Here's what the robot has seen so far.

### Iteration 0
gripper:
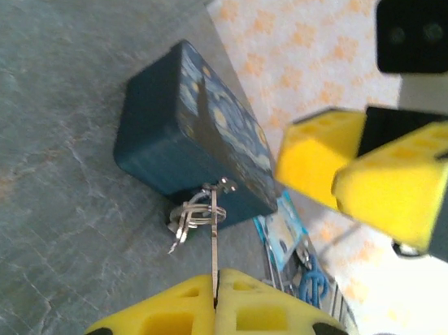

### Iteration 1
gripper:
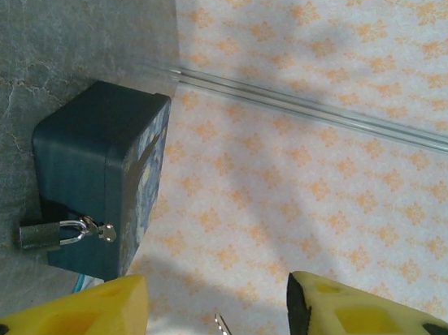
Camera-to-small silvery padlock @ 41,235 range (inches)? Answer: 9.9 inches
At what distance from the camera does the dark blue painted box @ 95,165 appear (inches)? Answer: 9.4 inches
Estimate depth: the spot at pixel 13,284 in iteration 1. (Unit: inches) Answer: 10.4 inches
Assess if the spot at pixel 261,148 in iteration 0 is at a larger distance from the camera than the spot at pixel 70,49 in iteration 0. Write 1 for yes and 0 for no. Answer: 1
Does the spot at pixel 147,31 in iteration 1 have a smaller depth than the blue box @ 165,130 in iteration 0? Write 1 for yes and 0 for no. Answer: 0
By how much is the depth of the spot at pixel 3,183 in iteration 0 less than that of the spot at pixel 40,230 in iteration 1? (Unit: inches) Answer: 2.5 inches
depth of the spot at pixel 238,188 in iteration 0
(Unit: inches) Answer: 12.0 inches
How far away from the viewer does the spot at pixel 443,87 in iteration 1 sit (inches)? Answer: 26.0 inches
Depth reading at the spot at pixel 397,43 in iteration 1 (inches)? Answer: 22.9 inches
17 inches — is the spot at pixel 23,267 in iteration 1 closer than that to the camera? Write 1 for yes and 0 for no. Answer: 1
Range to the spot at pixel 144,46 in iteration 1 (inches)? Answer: 17.5 inches
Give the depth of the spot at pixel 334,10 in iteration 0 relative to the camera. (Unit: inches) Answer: 26.3 inches
